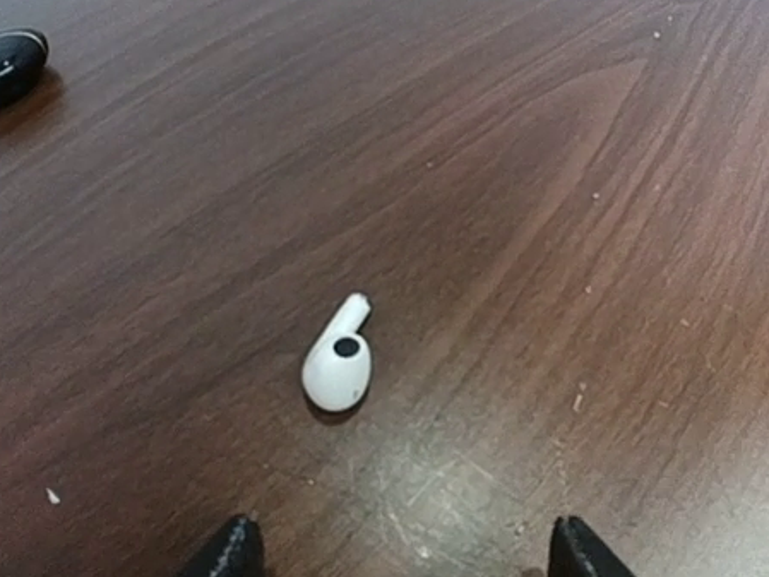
1. Could you work out the full three-part move from my fingertips to the white earbud at (338, 360)?
Should be 0.6 inches to the left, 0.6 inches up and 1.4 inches forward.
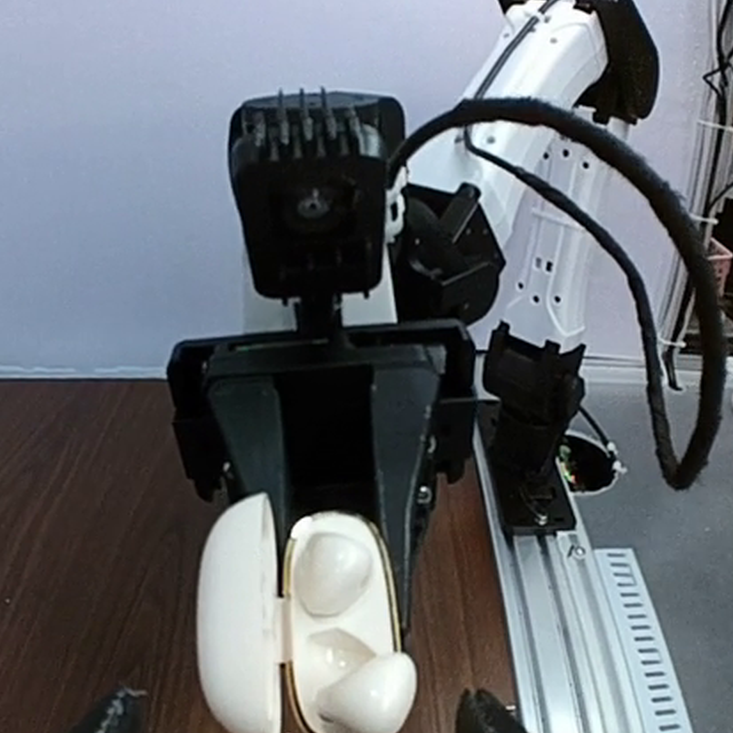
2. Could you work out the full three-part move from my fingertips to the charging case at (260, 632)?
Should be 0.3 inches to the left, 0.3 inches up and 0.6 inches forward.
